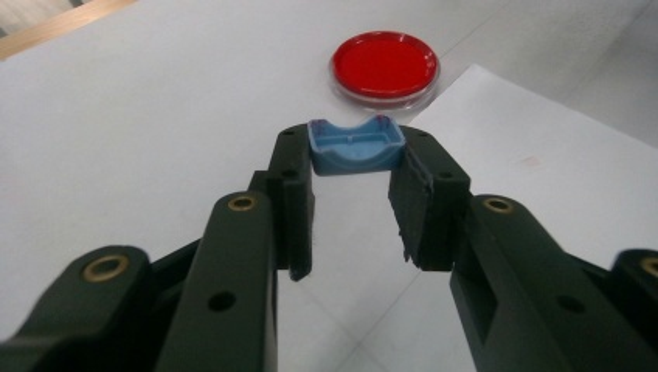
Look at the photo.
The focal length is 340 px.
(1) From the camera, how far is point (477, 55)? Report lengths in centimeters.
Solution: About 26.7 cm
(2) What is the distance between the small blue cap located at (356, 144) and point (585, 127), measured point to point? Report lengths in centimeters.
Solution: About 20.7 cm
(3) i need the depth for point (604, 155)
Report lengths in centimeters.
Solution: About 20.2 cm
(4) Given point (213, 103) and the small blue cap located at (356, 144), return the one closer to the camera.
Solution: The small blue cap located at (356, 144)
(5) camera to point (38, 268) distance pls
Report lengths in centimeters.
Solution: About 18.3 cm
